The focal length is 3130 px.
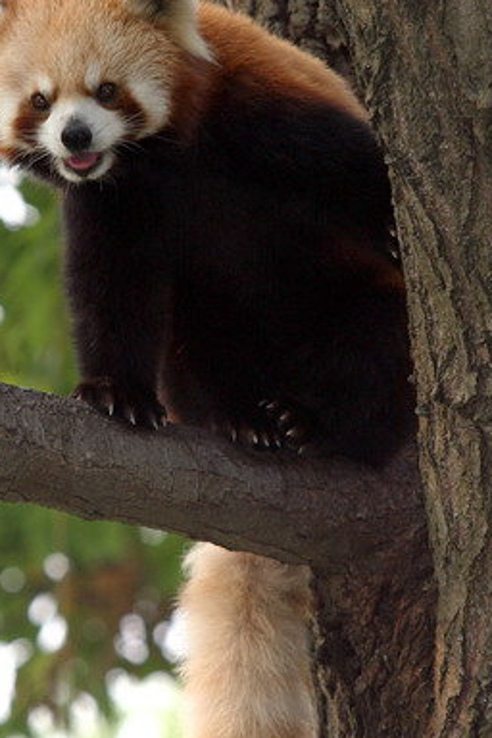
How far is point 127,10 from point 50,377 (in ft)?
7.96

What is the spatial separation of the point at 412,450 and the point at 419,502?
32cm

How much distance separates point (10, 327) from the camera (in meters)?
8.88

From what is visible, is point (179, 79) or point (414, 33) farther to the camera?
point (179, 79)

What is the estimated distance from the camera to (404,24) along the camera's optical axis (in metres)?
4.13

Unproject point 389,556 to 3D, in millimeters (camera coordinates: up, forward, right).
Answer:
(-320, 5346, 245)

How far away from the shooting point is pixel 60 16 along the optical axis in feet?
20.9

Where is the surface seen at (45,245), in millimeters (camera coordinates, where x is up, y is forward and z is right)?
(338, 8550, -547)

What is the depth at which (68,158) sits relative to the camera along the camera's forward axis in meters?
6.00

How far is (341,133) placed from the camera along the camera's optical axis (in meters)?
5.91

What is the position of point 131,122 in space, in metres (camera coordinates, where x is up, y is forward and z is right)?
(0.48, 6.16, -0.22)

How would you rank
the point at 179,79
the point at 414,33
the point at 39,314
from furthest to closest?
the point at 39,314 → the point at 179,79 → the point at 414,33

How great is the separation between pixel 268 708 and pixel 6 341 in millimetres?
3194

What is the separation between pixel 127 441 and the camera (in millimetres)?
4713

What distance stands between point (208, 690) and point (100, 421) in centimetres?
148

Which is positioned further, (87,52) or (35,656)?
(35,656)

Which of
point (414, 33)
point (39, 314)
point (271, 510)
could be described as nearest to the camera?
point (414, 33)

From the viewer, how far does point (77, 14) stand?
6375 mm

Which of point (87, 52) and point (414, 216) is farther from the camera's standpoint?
point (87, 52)

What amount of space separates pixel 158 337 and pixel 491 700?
1767 mm

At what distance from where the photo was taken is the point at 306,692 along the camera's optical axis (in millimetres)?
5978

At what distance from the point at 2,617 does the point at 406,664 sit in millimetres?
4816

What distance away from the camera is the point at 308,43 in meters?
6.95
